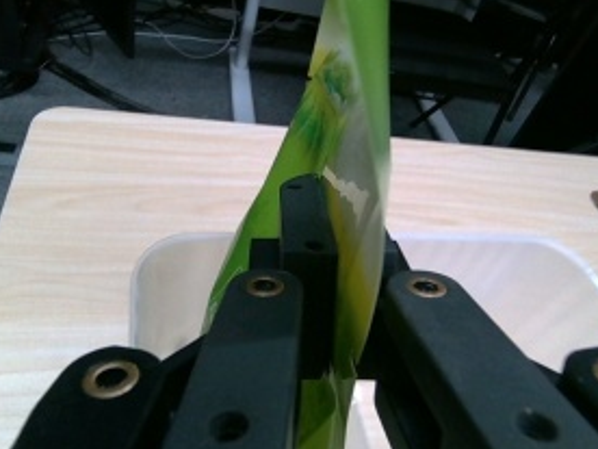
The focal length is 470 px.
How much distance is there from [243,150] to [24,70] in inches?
46.28

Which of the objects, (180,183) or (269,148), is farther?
(269,148)

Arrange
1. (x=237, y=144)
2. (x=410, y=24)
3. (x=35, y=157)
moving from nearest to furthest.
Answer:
(x=35, y=157) < (x=237, y=144) < (x=410, y=24)

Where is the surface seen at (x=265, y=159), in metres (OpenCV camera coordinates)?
(-0.029, -0.056, 0.399)

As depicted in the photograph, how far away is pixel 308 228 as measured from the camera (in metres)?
0.09

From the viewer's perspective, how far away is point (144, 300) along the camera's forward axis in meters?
0.19

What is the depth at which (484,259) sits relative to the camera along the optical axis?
0.26 metres

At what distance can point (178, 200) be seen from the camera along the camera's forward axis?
342 mm

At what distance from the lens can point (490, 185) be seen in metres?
0.46

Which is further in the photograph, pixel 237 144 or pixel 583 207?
pixel 583 207

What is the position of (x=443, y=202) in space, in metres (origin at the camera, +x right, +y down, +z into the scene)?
(0.126, -0.019, 0.417)

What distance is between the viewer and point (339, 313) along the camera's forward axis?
0.08 m

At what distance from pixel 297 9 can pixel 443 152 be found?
124.0cm

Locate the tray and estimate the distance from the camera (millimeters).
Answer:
(518, 280), 276 millimeters

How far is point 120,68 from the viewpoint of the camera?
1504 millimetres

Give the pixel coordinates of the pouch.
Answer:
(336, 118)

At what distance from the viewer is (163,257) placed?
201 mm

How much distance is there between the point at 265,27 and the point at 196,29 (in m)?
0.27

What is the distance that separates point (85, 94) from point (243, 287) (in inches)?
58.86
